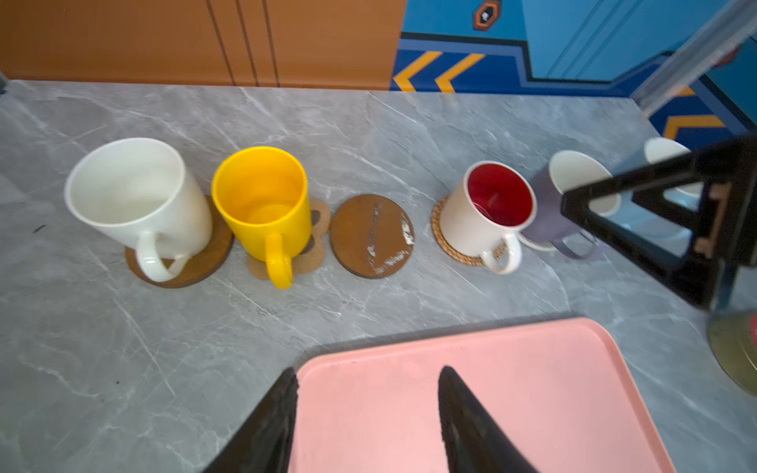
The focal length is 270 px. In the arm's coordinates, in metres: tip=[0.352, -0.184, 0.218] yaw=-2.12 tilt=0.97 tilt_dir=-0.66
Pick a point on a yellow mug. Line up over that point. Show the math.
Yellow mug: at (261, 201)
Spot straight below the gripper: (335, 387)
Gap right in the picture ~ -0.097 m
Gap up in the picture ~ 0.181 m
Picture right, in the arm's axes = (cos(yaw), sin(yaw)) = (cos(-2.12), sin(-2.12)) = (-0.522, -0.853)
Picture up, in the arm's axes = (-sin(yaw), cos(yaw)) = (0.853, -0.522)
Move = gap right * picture right + gap up * picture up = -0.097 * (-0.522, -0.853) + 0.181 * (0.853, -0.522) = (0.205, -0.012) m
Goal = tip + move = (0.352, -0.184) + (0.205, -0.012) = (0.557, -0.196) m
Length of the move = sqrt(0.205**2 + (-0.012)**2) = 0.205 m
Lined up before the move (within 0.02 m)? 0.205 >= 0.02, so no
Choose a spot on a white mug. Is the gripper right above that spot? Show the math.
White mug: at (132, 191)
Spot straight below the gripper: (335, 387)
Gap right in the picture ~ -0.206 m
Gap up in the picture ~ 0.158 m
Picture right, in the arm's axes = (cos(yaw), sin(yaw)) = (cos(-2.12), sin(-2.12)) = (-0.522, -0.853)
Picture up, in the arm's axes = (-sin(yaw), cos(yaw)) = (0.853, -0.522)
Move = gap right * picture right + gap up * picture up = -0.206 * (-0.522, -0.853) + 0.158 * (0.853, -0.522) = (0.242, 0.093) m
Goal = tip + move = (0.352, -0.184) + (0.242, 0.093) = (0.594, -0.091) m
Length of the move = sqrt(0.242**2 + 0.093**2) = 0.259 m
Lined up (within 0.02 m)? 0.259 >= 0.02, so no
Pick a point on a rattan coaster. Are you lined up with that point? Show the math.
Rattan coaster: at (469, 260)
Spot straight below the gripper: (335, 387)
Gap right in the picture ~ 0.168 m
Gap up in the picture ~ 0.135 m
Picture right, in the arm's axes = (cos(yaw), sin(yaw)) = (cos(-2.12), sin(-2.12)) = (-0.522, -0.853)
Picture up, in the arm's axes = (-sin(yaw), cos(yaw)) = (0.853, -0.522)
Move = gap right * picture right + gap up * picture up = 0.168 * (-0.522, -0.853) + 0.135 * (0.853, -0.522) = (0.027, -0.214) m
Goal = tip + move = (0.352, -0.184) + (0.027, -0.214) = (0.379, -0.398) m
Length of the move = sqrt(0.027**2 + (-0.214)**2) = 0.216 m
Lined up (within 0.02 m)? 0.216 >= 0.02, so no
